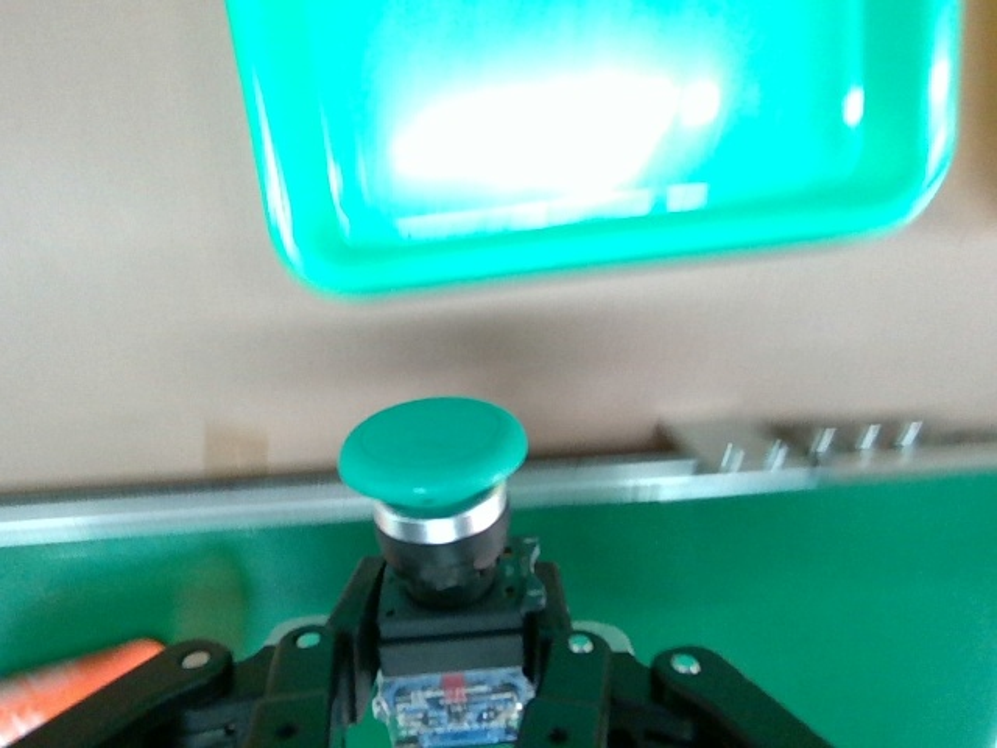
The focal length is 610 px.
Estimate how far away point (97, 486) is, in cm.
27.8
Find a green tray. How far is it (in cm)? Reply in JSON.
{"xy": [444, 141], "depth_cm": 24.2}
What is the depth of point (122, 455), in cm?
27.5
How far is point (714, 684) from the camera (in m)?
0.102
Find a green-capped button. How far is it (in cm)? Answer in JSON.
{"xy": [424, 455], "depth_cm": 12.0}
